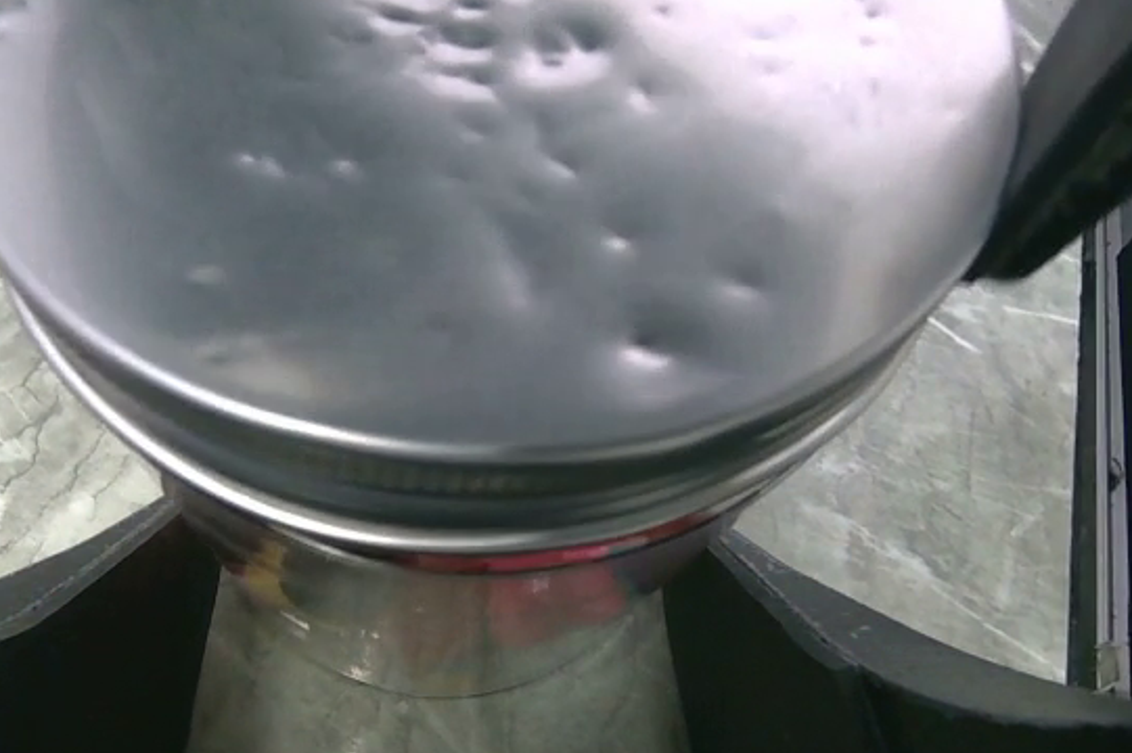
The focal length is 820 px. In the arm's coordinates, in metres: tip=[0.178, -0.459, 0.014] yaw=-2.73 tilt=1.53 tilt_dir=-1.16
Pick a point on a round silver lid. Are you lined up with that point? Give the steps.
Round silver lid: at (467, 187)
Going straight down, the gripper lands at: (446, 535)
Error right in the picture ≈ -0.002 m
Error up in the picture ≈ -0.034 m (as if seen from straight overhead; perspective puts the point's pixel above the landing spot)
Picture right, in the arm's axes = (cos(yaw), sin(yaw)) = (cos(-2.73), sin(-2.73)) = (-0.916, -0.400)
Picture up, in the arm's axes = (-sin(yaw), cos(yaw)) = (0.400, -0.916)
Move = error right × picture right + error up × picture up = -0.002 × (-0.916, -0.400) + (-0.034) × (0.400, -0.916) = (-0.012, 0.032) m
Goal = tip + move = (0.178, -0.459) + (-0.012, 0.032) = (0.166, -0.427) m
Distance to move = √((-0.012)² + 0.032²) = 0.034 m
Lined up (within 0.02 m)? 0.034 ≥ 0.02, so no
